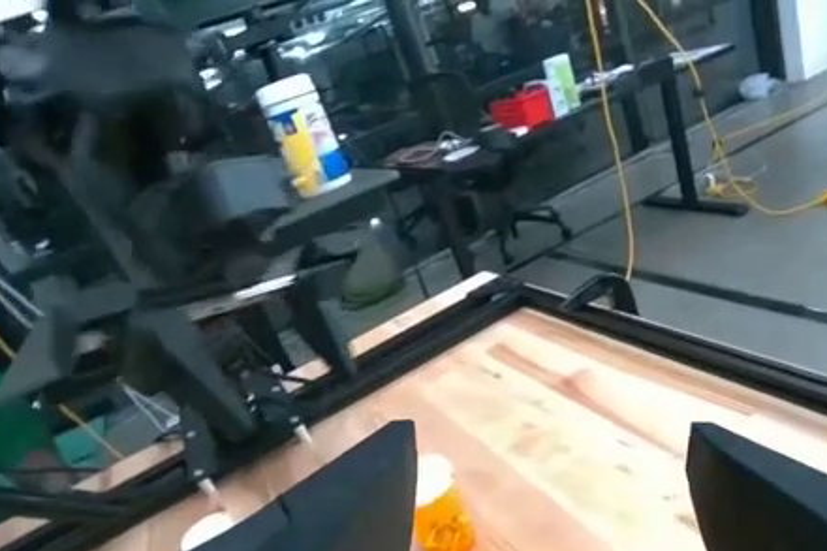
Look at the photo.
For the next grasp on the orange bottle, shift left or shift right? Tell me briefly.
Going by the photo, left.
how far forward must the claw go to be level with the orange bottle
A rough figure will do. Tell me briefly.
About 250 millimetres along the axis.
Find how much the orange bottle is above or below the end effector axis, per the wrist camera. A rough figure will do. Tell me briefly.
Target offset 214 millimetres down.
